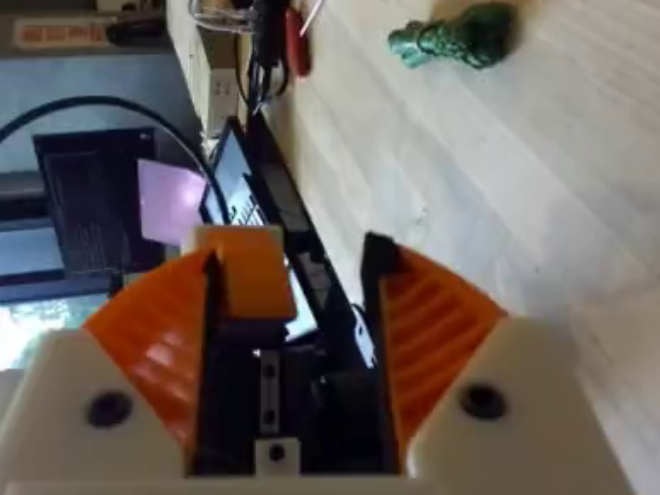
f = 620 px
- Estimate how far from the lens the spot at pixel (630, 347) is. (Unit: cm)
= 28.0
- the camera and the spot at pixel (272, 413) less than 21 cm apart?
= no
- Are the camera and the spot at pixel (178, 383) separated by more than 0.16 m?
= no
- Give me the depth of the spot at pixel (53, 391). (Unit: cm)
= 11.6
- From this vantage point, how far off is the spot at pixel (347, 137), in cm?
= 55.6
